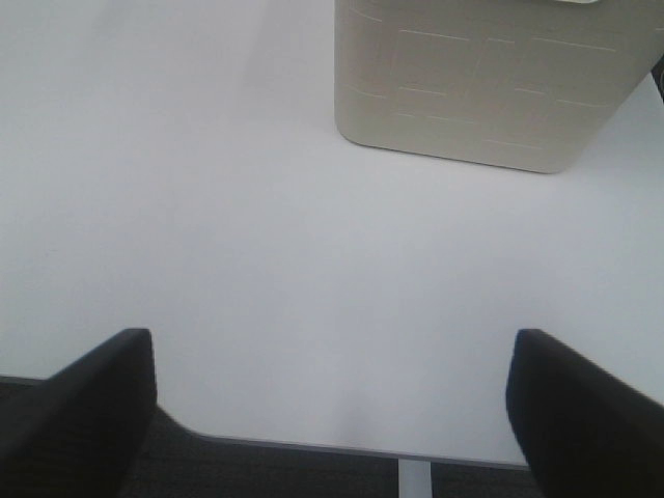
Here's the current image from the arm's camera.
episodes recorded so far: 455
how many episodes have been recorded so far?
455 episodes have been recorded so far.
The beige basket at (x=488, y=84) — depth? Answer in a sentence.
The distance between the lens and the beige basket at (x=488, y=84) is 0.364 meters.
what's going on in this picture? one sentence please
a gripper with two dark fingers is over a mostly empty white tabletop, with a beige basket partly in view at the top right.
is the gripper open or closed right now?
the gripper is open.
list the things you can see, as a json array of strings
["beige basket", "white tabletop", "dark gripper fingers", "dark floor", "light grey strip below the table edge"]
What distance separates the surface at (x=101, y=170) from the camera? Answer in a sentence.
The surface at (x=101, y=170) lies at roughly 0.431 meters from the camera.
